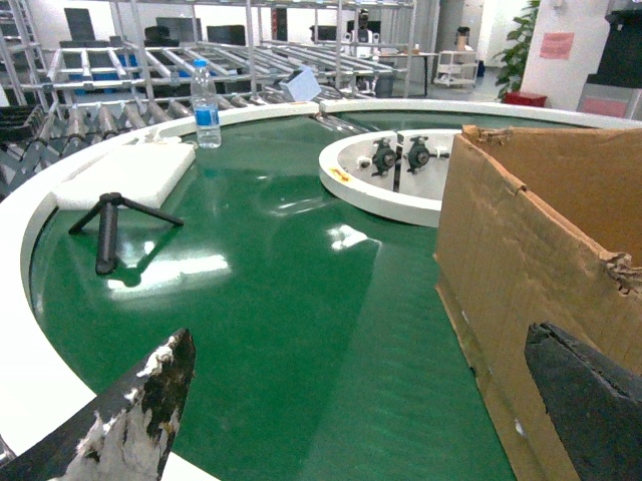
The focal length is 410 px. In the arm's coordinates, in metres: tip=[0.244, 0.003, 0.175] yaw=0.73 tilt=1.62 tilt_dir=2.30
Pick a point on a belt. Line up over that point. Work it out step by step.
Belt: at (281, 300)
Going straight down, the gripper lands: below the picture
Gap right in the picture ≈ -0.067 m
Gap up in the picture ≈ 0.335 m
Picture right, in the arm's axes = (cos(yaw), sin(yaw)) = (cos(0.73), sin(0.73)) = (0.745, 0.667)
Picture up, in the arm's axes = (-sin(yaw), cos(yaw)) = (-0.667, 0.745)
Move = gap right × picture right + gap up × picture up = -0.067 × (0.745, 0.667) + 0.335 × (-0.667, 0.745) = (-0.273, 0.205) m
Target = tip + move = (0.244, 0.003) + (-0.273, 0.205) = (-0.029, 0.208) m
Distance to move = √((-0.273)² + 0.205²) = 0.341 m
Lined up before moving (within 0.02 m)? 0.341 ≥ 0.02, so no
